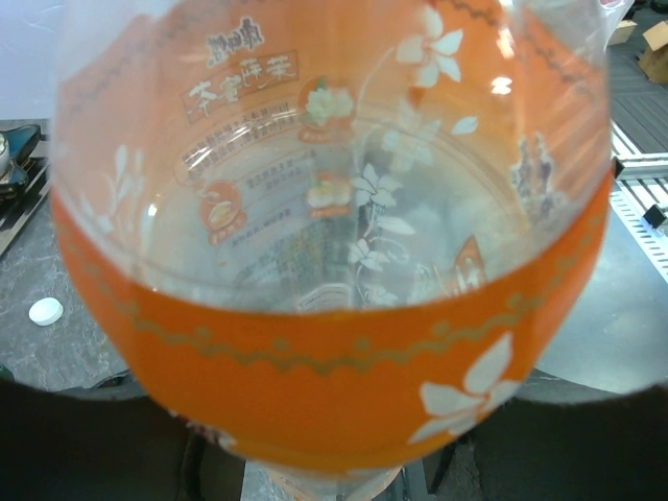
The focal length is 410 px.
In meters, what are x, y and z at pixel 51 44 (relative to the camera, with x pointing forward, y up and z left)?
(0.673, 0.346, 0.480)

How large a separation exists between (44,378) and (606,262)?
726 mm

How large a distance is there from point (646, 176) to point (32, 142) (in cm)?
101.4

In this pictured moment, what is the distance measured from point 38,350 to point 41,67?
52.2 cm

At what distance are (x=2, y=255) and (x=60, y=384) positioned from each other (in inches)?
8.97

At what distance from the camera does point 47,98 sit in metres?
0.739

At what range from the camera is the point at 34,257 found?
1.775ft

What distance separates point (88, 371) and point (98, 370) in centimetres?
1.1

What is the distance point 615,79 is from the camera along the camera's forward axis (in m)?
2.234

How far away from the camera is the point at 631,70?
2326mm

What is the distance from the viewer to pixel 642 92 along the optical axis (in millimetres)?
2173

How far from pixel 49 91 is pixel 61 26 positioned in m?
0.129

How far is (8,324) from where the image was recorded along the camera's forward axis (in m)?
0.480

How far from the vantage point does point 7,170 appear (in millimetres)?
605

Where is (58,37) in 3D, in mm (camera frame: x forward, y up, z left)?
(665, 354, 462)

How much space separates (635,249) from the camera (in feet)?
1.935

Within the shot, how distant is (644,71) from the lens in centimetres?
233.9

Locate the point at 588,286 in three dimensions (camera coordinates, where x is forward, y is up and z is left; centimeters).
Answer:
(54.8, -4.6, -33.6)
